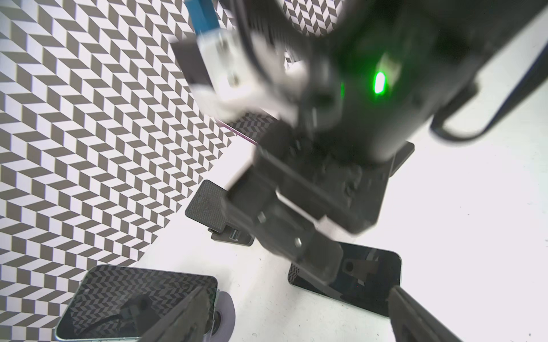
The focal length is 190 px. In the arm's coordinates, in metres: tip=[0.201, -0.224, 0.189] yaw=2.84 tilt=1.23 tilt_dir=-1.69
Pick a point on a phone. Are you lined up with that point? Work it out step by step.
Phone: pixel (370, 268)
Going straight down, the gripper lands at: (368, 335)
Error right in the picture ≈ 0.020 m
Error up in the picture ≈ 0.064 m
Picture right, in the arm's axes = (cos(yaw), sin(yaw)) = (cos(2.84), sin(2.84)) = (-0.955, 0.297)
Picture up, in the arm's axes = (-sin(yaw), cos(yaw)) = (-0.297, -0.955)
Move = error right * picture right + error up * picture up = 0.020 * (-0.955, 0.297) + 0.064 * (-0.297, -0.955) = (-0.038, -0.055) m
Target = tip + move = (0.201, -0.224) + (-0.038, -0.055) = (0.163, -0.279) m
Distance to move = sqrt((-0.038)^2 + (-0.055)^2) = 0.067 m
Lined up (within 0.02 m)? 0.067 >= 0.02, so no
